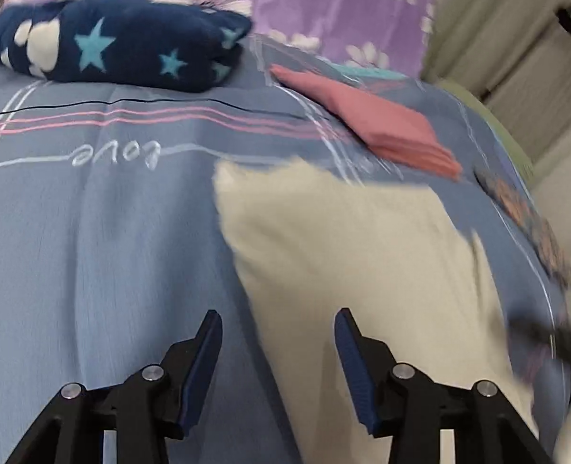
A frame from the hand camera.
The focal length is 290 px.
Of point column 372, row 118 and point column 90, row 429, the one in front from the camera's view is point column 90, row 429.
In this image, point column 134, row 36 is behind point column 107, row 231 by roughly 0.071 m.
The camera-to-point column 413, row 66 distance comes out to 0.974 m.
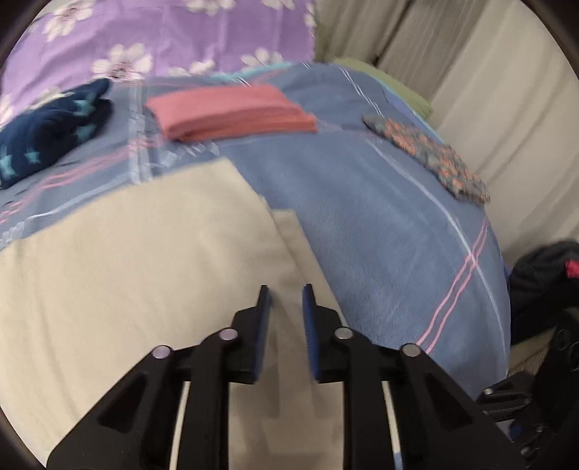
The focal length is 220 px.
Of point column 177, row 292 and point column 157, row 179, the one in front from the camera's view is point column 177, row 292.
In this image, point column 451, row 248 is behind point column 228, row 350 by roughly 0.151 m.
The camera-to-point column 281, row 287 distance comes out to 0.143 m.
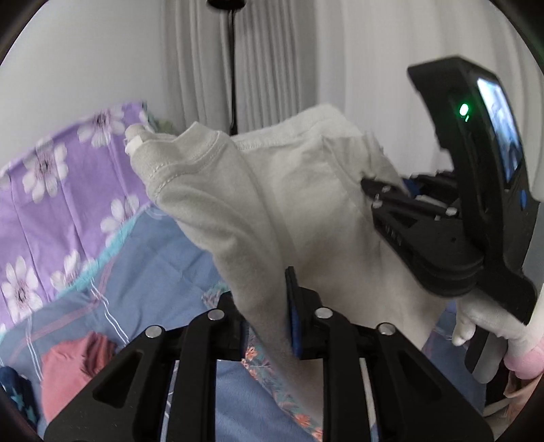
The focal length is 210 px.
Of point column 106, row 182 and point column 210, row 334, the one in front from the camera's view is point column 210, row 334.
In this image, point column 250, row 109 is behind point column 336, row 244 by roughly 0.602 m.
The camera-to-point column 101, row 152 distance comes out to 0.612 m.
